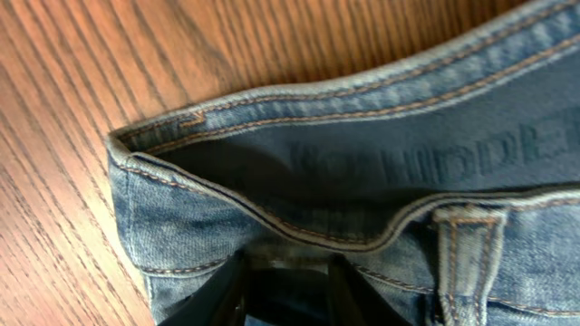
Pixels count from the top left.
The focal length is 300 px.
1. how far r the fingers from the denim
I need it in meters. Leave out the unit.
0.047
